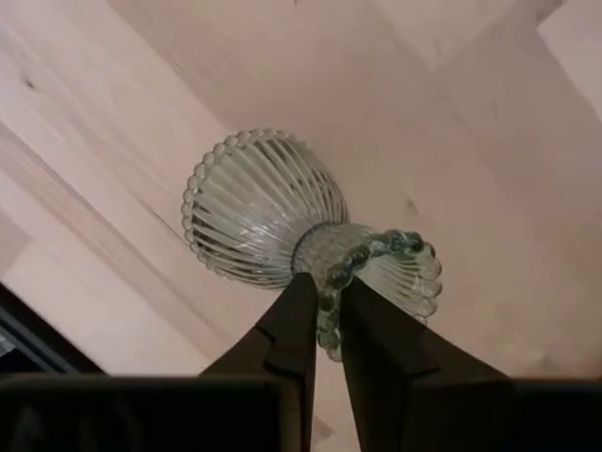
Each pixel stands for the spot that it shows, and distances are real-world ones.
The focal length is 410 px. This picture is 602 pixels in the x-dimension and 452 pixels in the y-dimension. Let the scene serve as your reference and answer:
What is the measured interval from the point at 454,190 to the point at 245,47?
130 mm

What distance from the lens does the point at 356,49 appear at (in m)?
0.198

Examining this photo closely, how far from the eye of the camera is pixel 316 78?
0.203 metres

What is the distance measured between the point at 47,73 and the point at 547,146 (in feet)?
0.863

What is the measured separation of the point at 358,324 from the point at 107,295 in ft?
0.724

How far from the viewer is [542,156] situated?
0.208 metres

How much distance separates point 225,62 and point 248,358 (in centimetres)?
17.7

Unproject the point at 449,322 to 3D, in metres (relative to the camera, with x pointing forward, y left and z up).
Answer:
(0.242, -0.088, -0.057)

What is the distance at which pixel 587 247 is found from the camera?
0.221m

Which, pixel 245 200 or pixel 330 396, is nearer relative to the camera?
pixel 245 200

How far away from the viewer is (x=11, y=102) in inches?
8.67

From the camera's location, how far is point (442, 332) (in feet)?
0.801

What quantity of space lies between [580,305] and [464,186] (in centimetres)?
9.9

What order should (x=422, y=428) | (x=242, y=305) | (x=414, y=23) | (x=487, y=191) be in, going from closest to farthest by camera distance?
1. (x=422, y=428)
2. (x=414, y=23)
3. (x=487, y=191)
4. (x=242, y=305)

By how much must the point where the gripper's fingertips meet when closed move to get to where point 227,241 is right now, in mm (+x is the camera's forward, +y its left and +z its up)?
(26, 32, 13)

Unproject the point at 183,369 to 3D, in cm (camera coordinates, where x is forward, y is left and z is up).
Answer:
(27.1, 7.9, -9.6)

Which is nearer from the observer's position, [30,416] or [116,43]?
[30,416]

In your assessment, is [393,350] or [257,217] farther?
[257,217]

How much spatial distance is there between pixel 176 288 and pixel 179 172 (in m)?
0.073

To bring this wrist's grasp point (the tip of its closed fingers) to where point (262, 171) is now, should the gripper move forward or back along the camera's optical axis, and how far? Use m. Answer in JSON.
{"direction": "forward", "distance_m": 0.027}

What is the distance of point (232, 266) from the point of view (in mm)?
136

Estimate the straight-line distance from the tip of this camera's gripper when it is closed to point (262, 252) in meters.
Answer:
0.033

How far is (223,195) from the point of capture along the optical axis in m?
0.136

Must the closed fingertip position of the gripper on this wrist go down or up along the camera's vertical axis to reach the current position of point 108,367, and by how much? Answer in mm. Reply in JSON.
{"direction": "down", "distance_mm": 79}

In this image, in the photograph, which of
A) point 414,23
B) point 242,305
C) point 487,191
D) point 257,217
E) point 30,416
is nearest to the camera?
point 30,416

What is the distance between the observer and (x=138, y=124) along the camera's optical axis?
21.8 centimetres

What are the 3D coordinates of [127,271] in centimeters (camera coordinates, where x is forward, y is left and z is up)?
(24.9, 10.8, -2.8)
